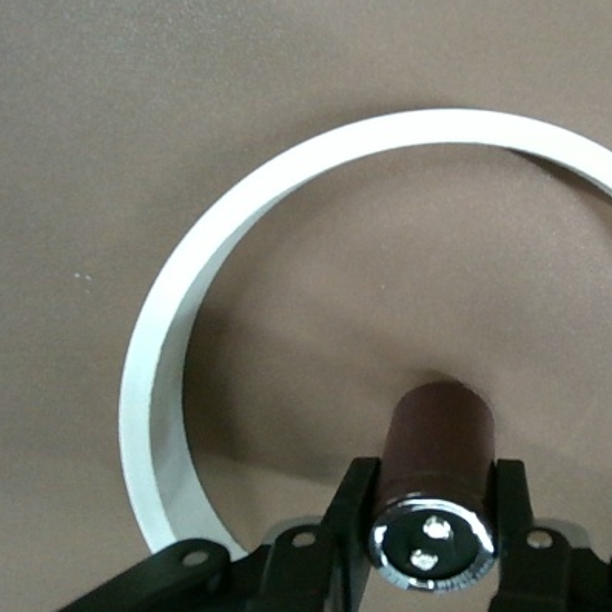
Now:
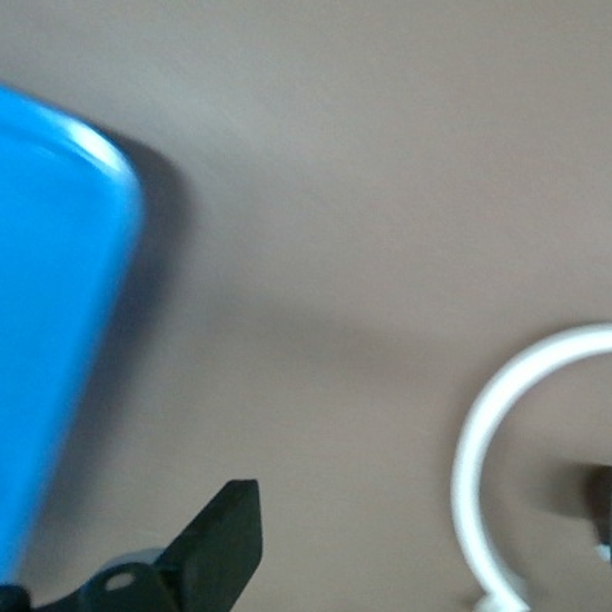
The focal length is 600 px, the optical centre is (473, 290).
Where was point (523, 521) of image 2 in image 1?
[269, 459]
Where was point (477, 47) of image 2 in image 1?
out of view
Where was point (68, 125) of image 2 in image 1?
out of view
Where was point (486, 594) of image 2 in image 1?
hidden
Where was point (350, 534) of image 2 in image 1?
out of view
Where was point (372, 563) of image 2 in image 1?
out of view
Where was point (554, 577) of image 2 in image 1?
hidden
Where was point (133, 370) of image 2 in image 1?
out of view
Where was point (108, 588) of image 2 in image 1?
on the gripper
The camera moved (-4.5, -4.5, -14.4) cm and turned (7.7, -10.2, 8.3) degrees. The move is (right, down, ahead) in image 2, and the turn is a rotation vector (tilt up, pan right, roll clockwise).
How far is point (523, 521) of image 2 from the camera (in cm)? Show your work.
In image 1: (269, 459)
Lens distortion: small
With the camera's turn undone = (269, 459) rotated by (-7.7, 10.2, -8.3) degrees = (407, 562)
Disparity in x = 407 - 523 = -116 px
Pixels from centre = 407 - 473 = -66 px
Depth = (focal length * move right - pixels from centre * move ahead) / disparity = (600 * (-4.5) - (-66) * (-14.4)) / (-116) = (-2700 - 950.4) / (-116) = -3650.4 / (-116) = 31.5 cm
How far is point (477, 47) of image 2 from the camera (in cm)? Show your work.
In image 1: out of view, so can't triangulate
Estimated depth ≈ 29.0 cm
